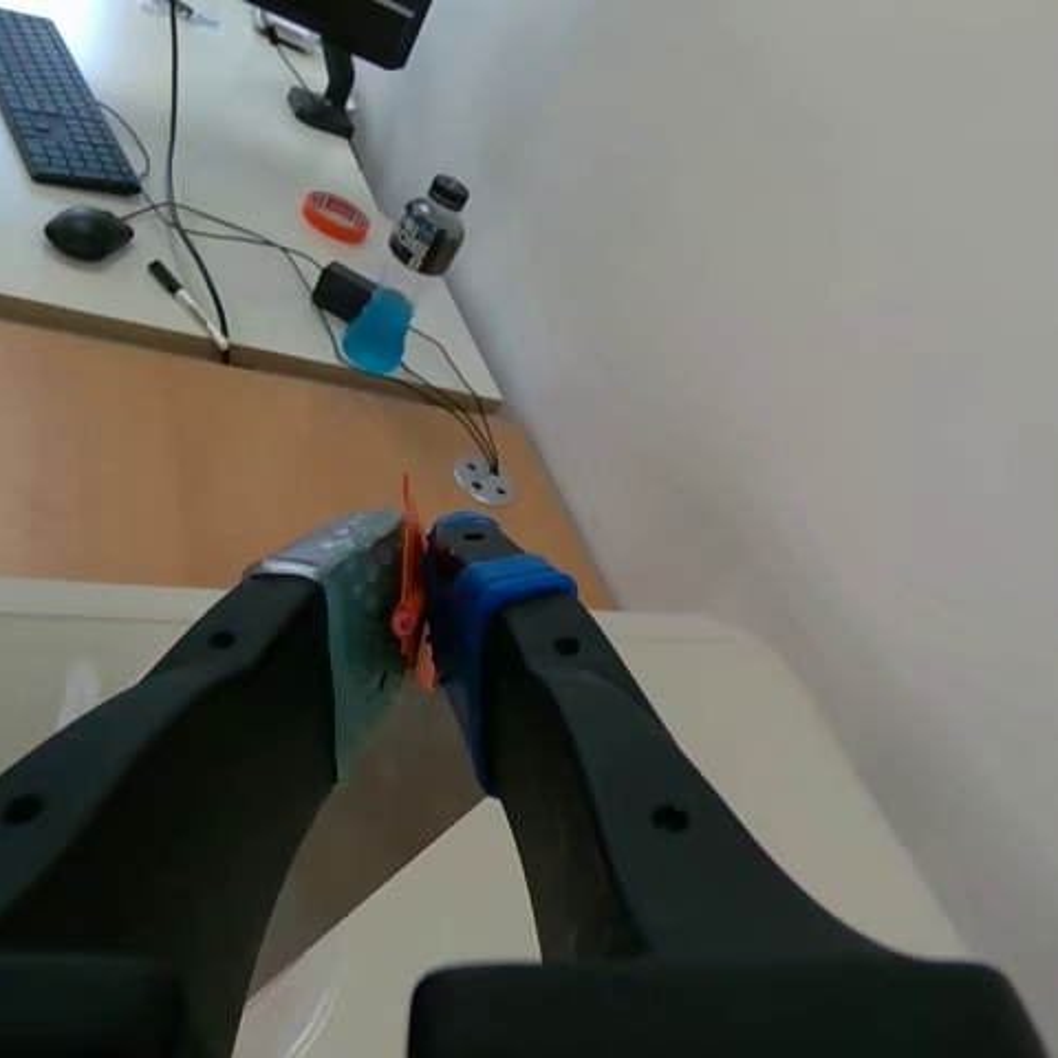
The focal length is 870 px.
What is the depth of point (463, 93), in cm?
123.2
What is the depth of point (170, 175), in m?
1.04
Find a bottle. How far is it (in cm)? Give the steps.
Position in the image: (428, 236)
Edge pixels: (361, 367), (455, 180)
Size in the image = √((455 − 361)² + (367 − 180)²) = 209 px
Physical size ≈ 22.7 cm
Depth = focal length × physical size / size in the image = 870 × 22.7 / 209 = 94.5 cm
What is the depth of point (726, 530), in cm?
79.5
